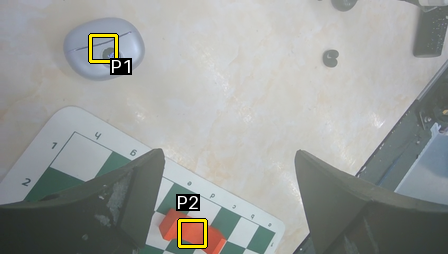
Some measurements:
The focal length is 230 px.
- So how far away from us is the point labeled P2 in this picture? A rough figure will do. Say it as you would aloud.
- Twenty-seven centimetres.
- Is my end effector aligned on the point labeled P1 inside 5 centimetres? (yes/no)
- No.
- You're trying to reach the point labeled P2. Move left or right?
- Left.
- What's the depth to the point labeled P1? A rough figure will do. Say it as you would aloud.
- Nineteen centimetres.
